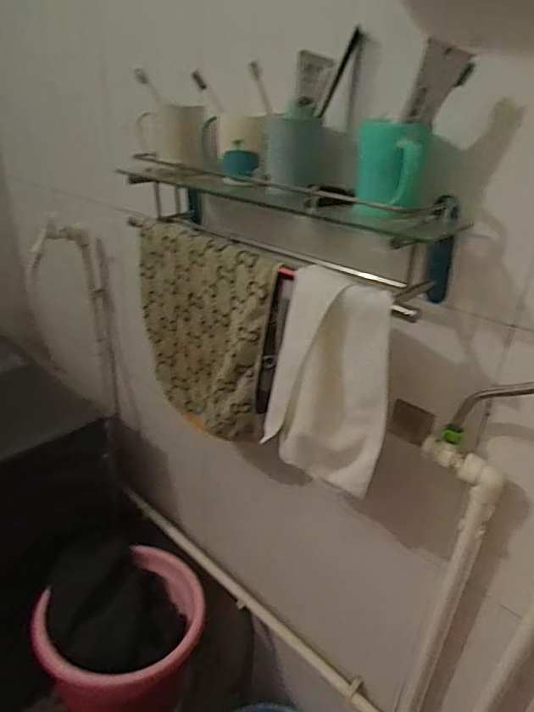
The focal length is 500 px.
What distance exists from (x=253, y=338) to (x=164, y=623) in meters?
0.814

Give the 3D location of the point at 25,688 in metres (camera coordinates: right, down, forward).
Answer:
(-0.676, 0.930, 1.386)

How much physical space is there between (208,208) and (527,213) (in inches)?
24.03

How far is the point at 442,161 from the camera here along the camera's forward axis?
631 mm

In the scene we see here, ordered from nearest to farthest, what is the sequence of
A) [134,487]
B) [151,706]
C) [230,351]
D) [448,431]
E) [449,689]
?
[448,431]
[230,351]
[449,689]
[151,706]
[134,487]

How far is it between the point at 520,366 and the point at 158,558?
1002 mm

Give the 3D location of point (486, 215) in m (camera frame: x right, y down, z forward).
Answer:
(0.275, -0.176, 0.622)

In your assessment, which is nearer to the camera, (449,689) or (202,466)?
(449,689)

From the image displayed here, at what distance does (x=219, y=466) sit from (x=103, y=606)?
1.464 ft

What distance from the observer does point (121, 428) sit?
141.6 centimetres

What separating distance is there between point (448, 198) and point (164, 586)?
1.110 meters

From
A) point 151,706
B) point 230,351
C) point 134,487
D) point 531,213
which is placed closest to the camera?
point 531,213

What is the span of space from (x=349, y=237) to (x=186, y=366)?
39.3 centimetres

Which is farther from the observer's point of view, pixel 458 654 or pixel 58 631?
pixel 58 631

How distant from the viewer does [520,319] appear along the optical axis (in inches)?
25.48

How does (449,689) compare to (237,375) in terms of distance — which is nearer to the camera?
(237,375)

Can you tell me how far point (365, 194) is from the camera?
0.646 metres

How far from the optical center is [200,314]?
34.30 inches

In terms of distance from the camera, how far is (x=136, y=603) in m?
1.174

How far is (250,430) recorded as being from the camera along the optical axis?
920 millimetres

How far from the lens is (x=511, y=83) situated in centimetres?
56.6

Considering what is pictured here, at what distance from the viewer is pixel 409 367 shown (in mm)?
803

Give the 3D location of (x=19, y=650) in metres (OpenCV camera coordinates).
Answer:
(-0.732, 0.869, 1.464)
